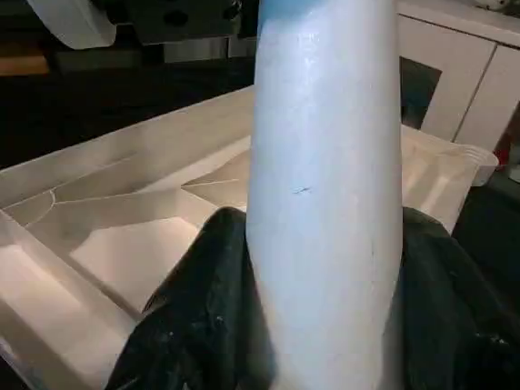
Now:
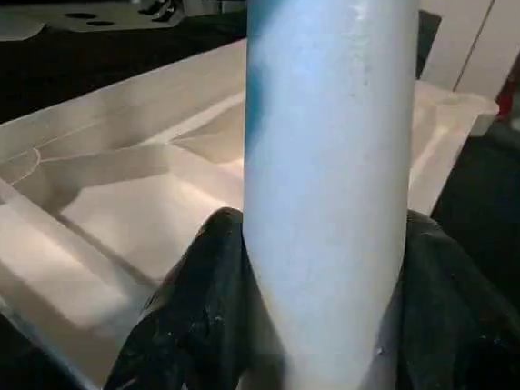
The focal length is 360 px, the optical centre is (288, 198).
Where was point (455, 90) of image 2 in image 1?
[454, 141]
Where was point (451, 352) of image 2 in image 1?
on the gripper
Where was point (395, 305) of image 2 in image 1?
on the gripper
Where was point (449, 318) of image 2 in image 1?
on the gripper
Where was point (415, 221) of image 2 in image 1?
on the gripper
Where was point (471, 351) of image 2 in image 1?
on the gripper
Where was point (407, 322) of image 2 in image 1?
on the gripper
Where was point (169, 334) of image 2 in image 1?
on the gripper
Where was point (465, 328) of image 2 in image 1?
on the gripper
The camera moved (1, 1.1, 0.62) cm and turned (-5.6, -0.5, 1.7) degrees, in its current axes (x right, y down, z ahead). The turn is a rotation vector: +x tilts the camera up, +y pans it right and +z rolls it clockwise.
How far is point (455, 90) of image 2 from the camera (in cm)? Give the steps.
Match in image 1: (454, 141)
Lens distortion: small
Corrected for the turn = (454, 141) rotated by (5.6, 0.5, -1.7) degrees = (459, 99)
Disparity in y = 99 - 90 = 9 px, too small to triangulate
Depth ≈ 56.2 cm
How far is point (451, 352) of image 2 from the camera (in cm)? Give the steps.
Match in image 1: it moves with the camera, so can't triangulate
Depth ≈ 6.6 cm
